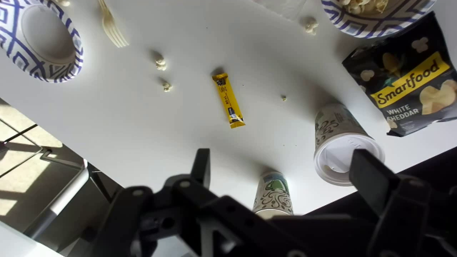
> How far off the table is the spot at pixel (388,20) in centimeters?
Its height is 2.2 centimeters.
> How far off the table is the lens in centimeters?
It's 42.3 centimeters up.
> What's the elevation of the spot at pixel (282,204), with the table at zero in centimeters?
It's 9.7 centimeters up.
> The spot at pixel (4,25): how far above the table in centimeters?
It's 1.9 centimeters up.
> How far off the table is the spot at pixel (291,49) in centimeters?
Its height is 0.0 centimeters.
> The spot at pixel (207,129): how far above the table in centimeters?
Its height is 0.0 centimeters.
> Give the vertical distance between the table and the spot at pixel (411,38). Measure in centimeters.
Its height is 3.3 centimeters.
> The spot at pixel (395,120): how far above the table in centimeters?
It's 4.0 centimeters up.
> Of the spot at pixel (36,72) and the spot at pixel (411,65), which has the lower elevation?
The spot at pixel (36,72) is lower.
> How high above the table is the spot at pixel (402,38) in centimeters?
It's 2.9 centimeters up.
